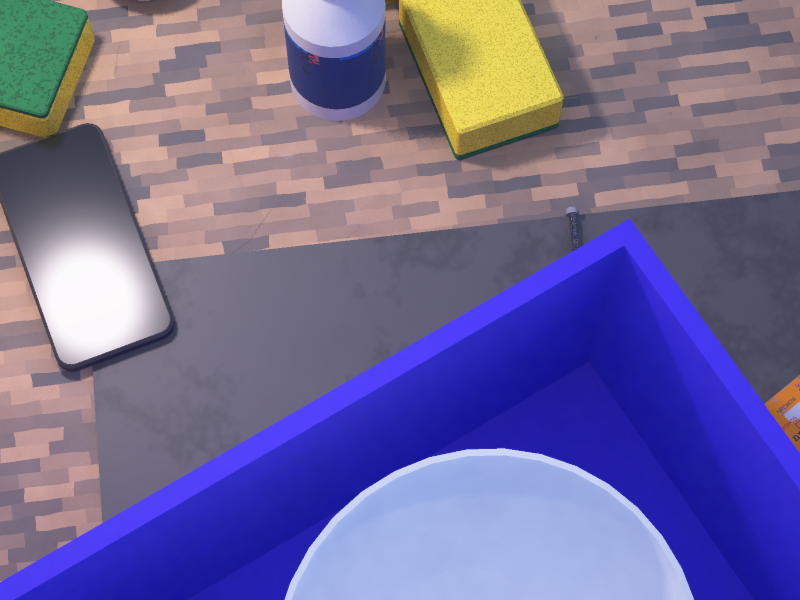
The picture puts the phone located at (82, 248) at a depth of 103.7 centimeters.
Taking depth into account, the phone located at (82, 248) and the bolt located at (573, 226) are 28.5 centimeters apart.
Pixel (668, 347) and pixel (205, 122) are 34.4 centimeters apart.
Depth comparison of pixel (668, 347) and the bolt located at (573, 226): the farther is the bolt located at (573, 226).
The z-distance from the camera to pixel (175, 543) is 86.5 centimeters.
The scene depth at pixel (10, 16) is 106.8 centimeters.
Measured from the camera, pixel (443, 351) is 84.5 centimeters away.
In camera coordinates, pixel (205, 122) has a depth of 108.0 centimeters.
